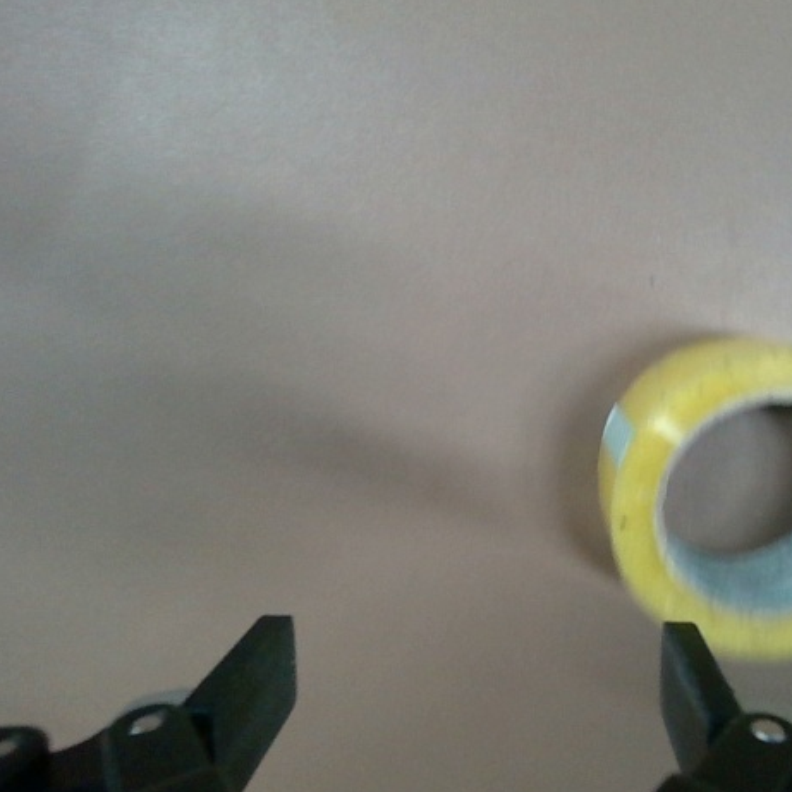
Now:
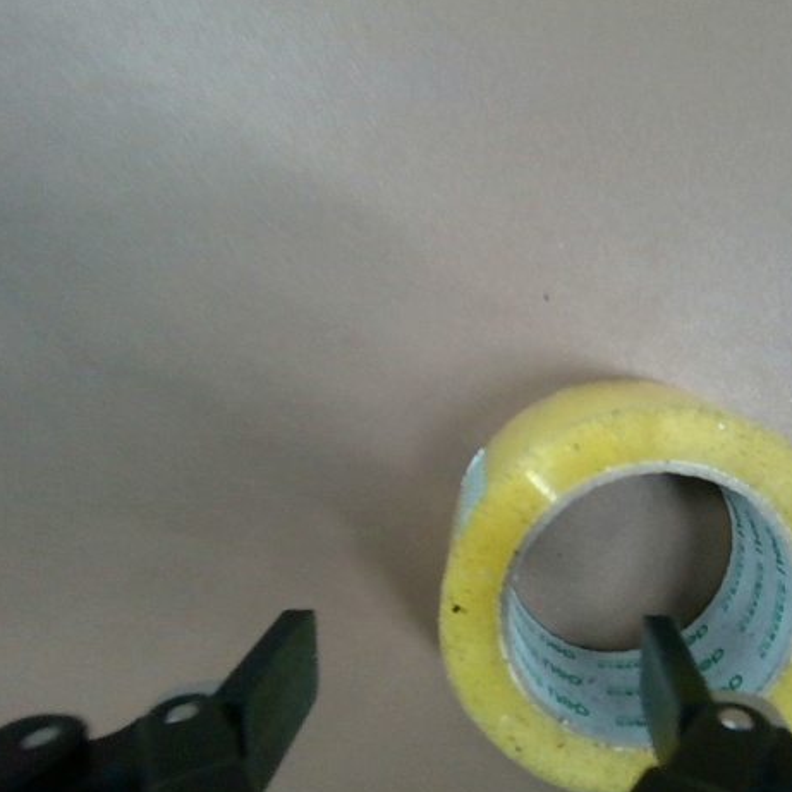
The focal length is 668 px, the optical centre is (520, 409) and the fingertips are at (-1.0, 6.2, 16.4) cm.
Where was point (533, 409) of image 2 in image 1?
[654, 368]
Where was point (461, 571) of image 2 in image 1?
[623, 497]
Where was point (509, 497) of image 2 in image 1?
[652, 436]
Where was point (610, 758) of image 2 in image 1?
[752, 631]
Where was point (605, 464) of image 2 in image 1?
[723, 402]
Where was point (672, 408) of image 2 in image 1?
[769, 352]
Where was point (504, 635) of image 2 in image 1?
[660, 540]
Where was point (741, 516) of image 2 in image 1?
out of view
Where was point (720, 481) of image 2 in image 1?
out of view
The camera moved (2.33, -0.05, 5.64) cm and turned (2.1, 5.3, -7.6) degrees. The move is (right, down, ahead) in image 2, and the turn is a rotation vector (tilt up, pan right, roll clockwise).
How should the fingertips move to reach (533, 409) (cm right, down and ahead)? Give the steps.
In image 1: (654, 368)
Lens distortion: small
With the camera's turn undone = (654, 368) rotated by (-2.1, -5.3, 7.6) degrees = (593, 407)
Parallax in x = 593 - 533 = 60 px
Pixels from centre = 593 - 520 = 73 px
Depth = (focal length * move right - pixels from centre * move ahead) / parallax = (668 * 2.33 - 73 * 5.64) / 60 = (1556.44 - 411.72) / 60 = 1144.72 / 60 = 19.1 cm
Right of the camera = (x - centre x) * depth / focal length = (533 - 520) * 19.1 / 668 = 0.4 cm
Down from the camera = (y - centre y) * depth / focal length = (409 - 409) * 19.1 / 668 = 0.0 cm
From the fingertips = (right, down, depth) - fingertips = (0.4, 0.0, 19.1) - (-1.0, 6.2, 16.4) = (1.4, -6.2, 2.7) cm
Between the fingers? no
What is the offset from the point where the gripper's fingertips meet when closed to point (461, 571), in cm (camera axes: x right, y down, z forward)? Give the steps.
In image 1: (623, 497)
Lens distortion: small
With the camera's turn undone = (623, 497) rotated by (-2.1, -5.3, 7.6) degrees = (547, 530)
Parallax in x = 547 - 461 = 86 px
Pixels from centre = 547 - 520 = 27 px
Depth = (focal length * move right - pixels from centre * move ahead) / parallax = (668 * 2.33 - 27 * 5.64) / 86 = (1556.44 - 152.28) / 86 = 1404.16 / 86 = 16.3 cm
Right of the camera = (x - centre x) * depth / focal length = (461 - 520) * 16.3 / 668 = -1.4 cm
Down from the camera = (y - centre y) * depth / focal length = (571 - 409) * 16.3 / 668 = 4.0 cm
From the fingertips = (right, down, depth) - fingertips = (-1.4, 4.0, 16.3) - (-1.0, 6.2, 16.4) = (-0.4, -2.2, -0.1) cm
Between the fingers? no
